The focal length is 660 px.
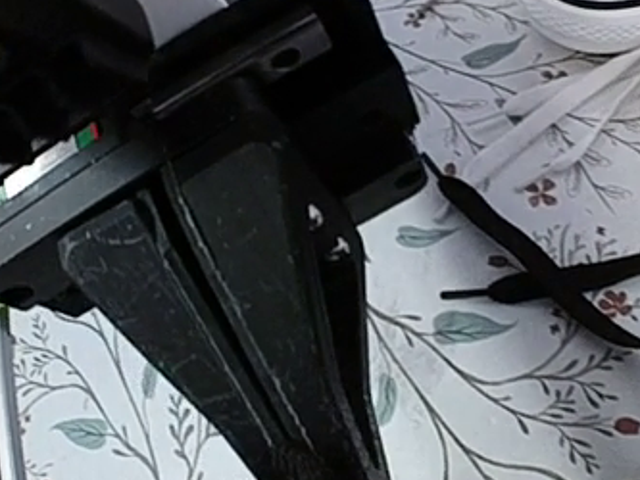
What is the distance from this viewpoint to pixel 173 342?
11.1 cm

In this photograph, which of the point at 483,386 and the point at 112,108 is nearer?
the point at 112,108

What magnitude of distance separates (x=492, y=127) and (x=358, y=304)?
0.548 ft

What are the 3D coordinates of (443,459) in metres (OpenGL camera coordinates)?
(0.044, -0.079, -0.225)

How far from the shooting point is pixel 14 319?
0.326 metres

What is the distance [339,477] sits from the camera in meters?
0.108

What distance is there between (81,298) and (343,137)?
7.4cm

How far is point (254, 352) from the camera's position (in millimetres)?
109

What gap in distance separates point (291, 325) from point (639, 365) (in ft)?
0.540

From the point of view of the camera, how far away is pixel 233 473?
0.247 m

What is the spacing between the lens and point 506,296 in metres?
0.244

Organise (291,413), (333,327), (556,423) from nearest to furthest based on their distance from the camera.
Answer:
(291,413) → (333,327) → (556,423)

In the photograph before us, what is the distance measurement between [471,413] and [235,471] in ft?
0.311

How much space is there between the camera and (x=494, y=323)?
0.798 ft

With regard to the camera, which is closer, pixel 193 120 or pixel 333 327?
pixel 193 120

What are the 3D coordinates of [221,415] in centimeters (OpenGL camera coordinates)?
(-1.7, -3.1, -11.1)

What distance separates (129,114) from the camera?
119 millimetres

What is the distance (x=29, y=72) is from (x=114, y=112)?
4.4 cm

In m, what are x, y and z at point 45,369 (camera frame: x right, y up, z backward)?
(-0.136, -0.065, -0.303)

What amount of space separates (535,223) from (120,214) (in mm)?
189

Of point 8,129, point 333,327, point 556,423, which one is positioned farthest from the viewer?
point 556,423

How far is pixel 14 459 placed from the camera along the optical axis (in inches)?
11.16
